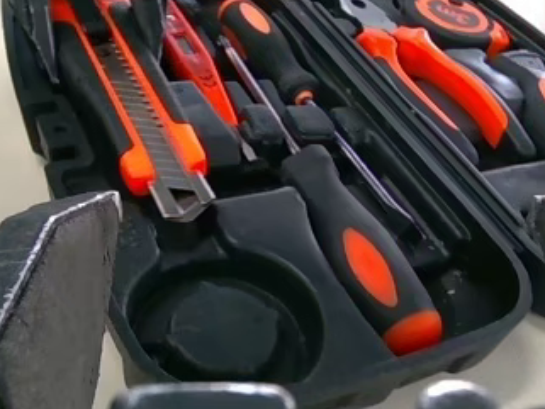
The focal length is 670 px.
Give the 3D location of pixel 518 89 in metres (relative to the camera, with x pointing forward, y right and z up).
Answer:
(0.327, 0.121, 0.057)

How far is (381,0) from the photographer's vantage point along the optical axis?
0.38m

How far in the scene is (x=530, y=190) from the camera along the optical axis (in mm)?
268

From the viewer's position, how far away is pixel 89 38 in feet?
0.86

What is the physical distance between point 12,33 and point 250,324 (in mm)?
154

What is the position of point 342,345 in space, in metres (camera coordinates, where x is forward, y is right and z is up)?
(0.194, 0.020, -0.040)

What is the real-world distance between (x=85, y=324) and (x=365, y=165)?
0.19 m

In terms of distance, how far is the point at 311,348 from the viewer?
0.20 metres

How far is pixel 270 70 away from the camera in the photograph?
0.30m

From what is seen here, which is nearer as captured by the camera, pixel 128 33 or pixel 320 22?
pixel 128 33

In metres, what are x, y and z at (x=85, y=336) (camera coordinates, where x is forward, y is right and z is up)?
(0.084, -0.023, -0.016)

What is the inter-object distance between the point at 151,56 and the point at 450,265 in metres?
0.14

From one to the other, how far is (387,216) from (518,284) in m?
0.05

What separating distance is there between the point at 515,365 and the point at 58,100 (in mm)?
188

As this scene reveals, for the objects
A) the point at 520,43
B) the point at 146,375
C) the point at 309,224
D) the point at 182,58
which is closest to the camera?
the point at 146,375

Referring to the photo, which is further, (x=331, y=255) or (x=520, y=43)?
(x=520, y=43)

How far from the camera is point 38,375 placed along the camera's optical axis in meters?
0.07

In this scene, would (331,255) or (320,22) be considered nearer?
(331,255)

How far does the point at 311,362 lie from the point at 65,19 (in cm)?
16.8

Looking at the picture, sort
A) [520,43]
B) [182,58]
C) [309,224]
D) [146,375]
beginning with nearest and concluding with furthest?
[146,375] → [309,224] → [182,58] → [520,43]

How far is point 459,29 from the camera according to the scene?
363mm

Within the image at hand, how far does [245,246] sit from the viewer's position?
0.21 metres

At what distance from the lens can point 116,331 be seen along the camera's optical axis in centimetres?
19.0
